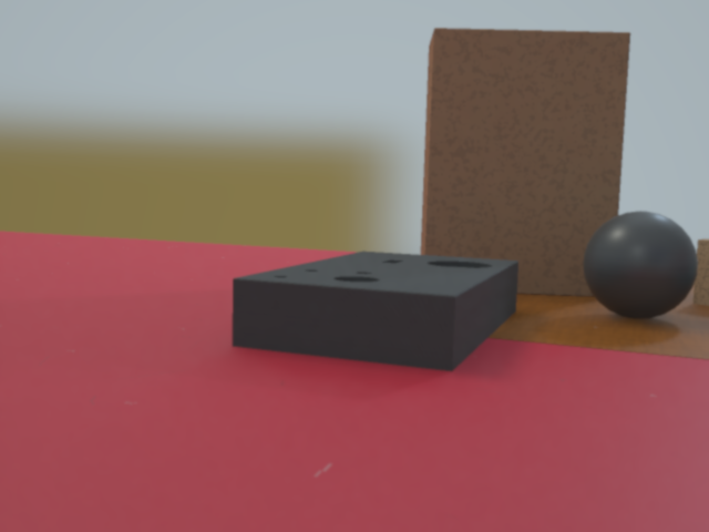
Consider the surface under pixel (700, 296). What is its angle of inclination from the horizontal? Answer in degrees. 90
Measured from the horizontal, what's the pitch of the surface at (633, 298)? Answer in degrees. 58
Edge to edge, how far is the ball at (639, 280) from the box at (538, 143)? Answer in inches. 2.3
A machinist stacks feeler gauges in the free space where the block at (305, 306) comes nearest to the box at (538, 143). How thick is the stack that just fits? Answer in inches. 2.4
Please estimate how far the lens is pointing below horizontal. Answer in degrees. 6
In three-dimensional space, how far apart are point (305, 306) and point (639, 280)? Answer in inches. 8.4
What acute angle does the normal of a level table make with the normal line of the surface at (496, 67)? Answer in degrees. 90
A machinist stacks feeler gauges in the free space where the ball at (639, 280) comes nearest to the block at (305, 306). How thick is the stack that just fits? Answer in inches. 1.6
